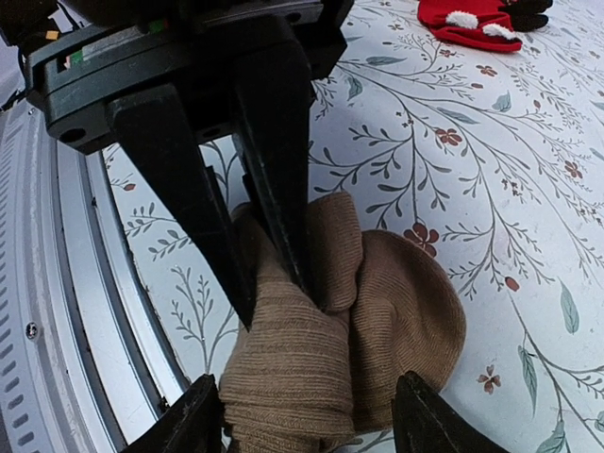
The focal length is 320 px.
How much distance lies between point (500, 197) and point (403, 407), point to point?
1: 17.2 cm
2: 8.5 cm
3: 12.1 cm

3

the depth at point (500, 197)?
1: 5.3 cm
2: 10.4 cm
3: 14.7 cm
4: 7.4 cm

3

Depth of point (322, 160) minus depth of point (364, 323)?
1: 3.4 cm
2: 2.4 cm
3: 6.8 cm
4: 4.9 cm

3

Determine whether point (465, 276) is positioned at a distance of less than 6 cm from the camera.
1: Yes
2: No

2

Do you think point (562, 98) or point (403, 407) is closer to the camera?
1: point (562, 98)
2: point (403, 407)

2

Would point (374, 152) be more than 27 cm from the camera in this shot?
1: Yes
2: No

2

